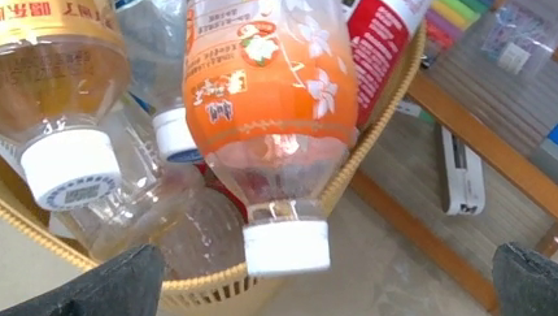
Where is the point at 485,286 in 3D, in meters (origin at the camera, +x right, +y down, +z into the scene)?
(0.200, 0.124, 0.518)

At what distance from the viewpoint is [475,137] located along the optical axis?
43.5cm

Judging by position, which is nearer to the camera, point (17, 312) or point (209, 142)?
point (17, 312)

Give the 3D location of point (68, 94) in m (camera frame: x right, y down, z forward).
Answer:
(-0.072, -0.022, 0.202)

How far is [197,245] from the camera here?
0.304m

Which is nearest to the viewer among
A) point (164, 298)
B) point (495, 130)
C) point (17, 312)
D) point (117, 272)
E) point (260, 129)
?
point (17, 312)

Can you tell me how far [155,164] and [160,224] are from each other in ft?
0.098

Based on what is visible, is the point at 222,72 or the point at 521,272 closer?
the point at 521,272

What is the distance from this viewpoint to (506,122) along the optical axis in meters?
0.444

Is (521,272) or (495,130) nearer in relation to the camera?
(521,272)

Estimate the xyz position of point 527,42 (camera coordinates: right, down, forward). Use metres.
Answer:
(0.192, -0.089, 0.422)

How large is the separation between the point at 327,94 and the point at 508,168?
0.949ft

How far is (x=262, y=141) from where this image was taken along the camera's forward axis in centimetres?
18.7

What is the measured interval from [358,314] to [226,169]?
377 mm

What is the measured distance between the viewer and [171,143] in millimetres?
246

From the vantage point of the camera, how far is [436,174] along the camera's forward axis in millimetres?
589

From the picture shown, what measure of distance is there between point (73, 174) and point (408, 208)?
0.433 metres

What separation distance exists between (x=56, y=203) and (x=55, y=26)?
60mm

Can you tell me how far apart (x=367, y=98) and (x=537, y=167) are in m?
0.229

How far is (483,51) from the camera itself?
453mm

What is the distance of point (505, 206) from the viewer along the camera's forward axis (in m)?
0.574

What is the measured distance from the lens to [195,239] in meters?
0.305

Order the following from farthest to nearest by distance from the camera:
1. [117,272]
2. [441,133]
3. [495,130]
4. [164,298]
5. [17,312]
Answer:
1. [441,133]
2. [495,130]
3. [164,298]
4. [117,272]
5. [17,312]
